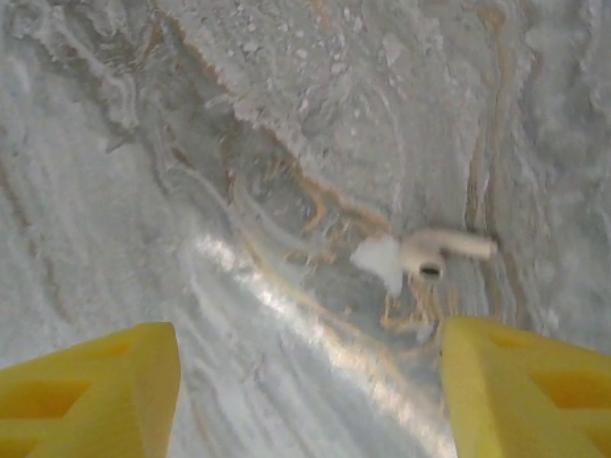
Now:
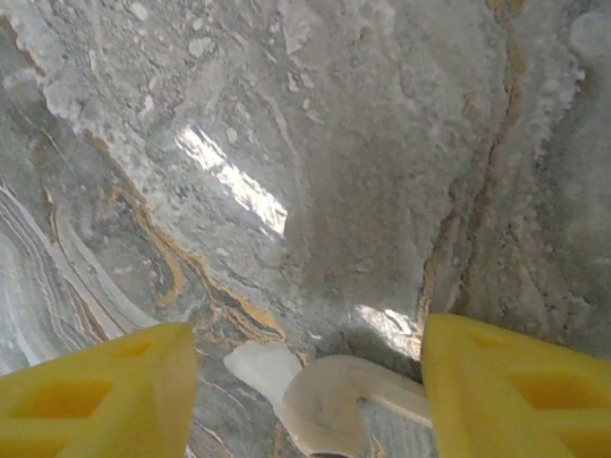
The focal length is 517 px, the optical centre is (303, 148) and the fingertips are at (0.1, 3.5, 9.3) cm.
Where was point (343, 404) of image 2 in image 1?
[431, 251]
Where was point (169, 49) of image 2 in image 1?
[319, 71]
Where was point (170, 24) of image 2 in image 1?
[320, 58]
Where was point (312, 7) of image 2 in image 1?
[400, 41]
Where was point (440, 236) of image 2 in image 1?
[476, 149]
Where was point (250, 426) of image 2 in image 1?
[368, 301]
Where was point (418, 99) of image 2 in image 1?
[458, 78]
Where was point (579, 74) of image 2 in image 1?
[532, 57]
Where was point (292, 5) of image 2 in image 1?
[390, 42]
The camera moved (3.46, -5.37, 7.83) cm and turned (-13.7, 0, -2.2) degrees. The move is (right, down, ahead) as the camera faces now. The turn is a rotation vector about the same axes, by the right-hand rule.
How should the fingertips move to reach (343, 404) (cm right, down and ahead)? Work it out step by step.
Same point in image 1: (431, 251)
Lens distortion: small
With the camera's turn undone = (431, 251) rotated by (13.7, 0, 2.2) degrees = (427, 131)
Disparity in y = 131 - 404 = -273 px
Pixels from centre = 131 - 148 = -17 px
Depth = (focal length * move down - pixels from centre * move ahead) / disparity = (517 * (-5.37) - (-17) * 7.83) / (-273) = (-2776.29 - (-133.11)) / (-273) = -2643.18 / (-273) = 9.7 cm
Right of the camera = (x - centre x) * depth / focal length = (343 - 303) * 9.7 / 517 = 0.8 cm
Down from the camera = (y - centre y) * depth / focal length = (404 - 148) * 9.7 / 517 = 4.8 cm
Offset = (right, down, depth) - fingertips = (0.8, 4.8, 9.7) - (0.1, 3.5, 9.3) = (0.7, 1.3, 0.4) cm
Between the fingers? maybe
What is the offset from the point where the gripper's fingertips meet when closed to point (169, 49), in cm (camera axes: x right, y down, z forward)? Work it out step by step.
Same point in image 1: (319, 71)
Lens distortion: small
With the camera's turn undone = (319, 71) rotated by (13.7, 0, 2.2) degrees = (326, -62)
Disparity in x = 326 - 169 = 157 px
Pixels from centre = 326 - 303 = 23 px
Depth = (focal length * move right - pixels from centre * move ahead) / disparity = (517 * 3.46 - 23 * 7.83) / 157 = (1788.82 - 180.09) / 157 = 1608.73 / 157 = 10.2 cm
Right of the camera = (x - centre x) * depth / focal length = (169 - 303) * 10.2 / 517 = -2.6 cm
Down from the camera = (y - centre y) * depth / focal length = (49 - 148) * 10.2 / 517 = -2.0 cm
Offset = (right, down, depth) - fingertips = (-2.6, -2.0, 10.2) - (0.1, 3.5, 9.3) = (-2.7, -5.5, 0.9) cm
Between the fingers? no
